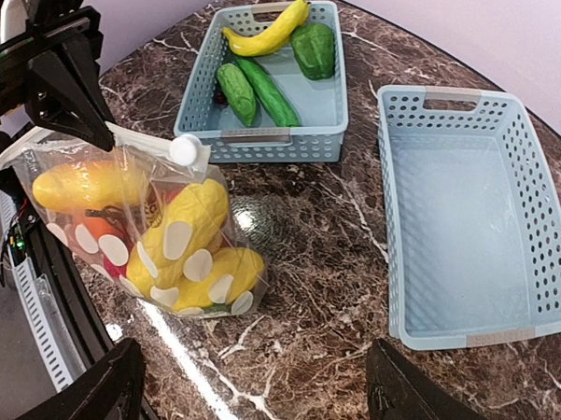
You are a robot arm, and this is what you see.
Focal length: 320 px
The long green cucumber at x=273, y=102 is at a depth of 0.44m.
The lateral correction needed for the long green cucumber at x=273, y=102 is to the right.
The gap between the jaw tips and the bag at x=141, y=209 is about 0.15m.
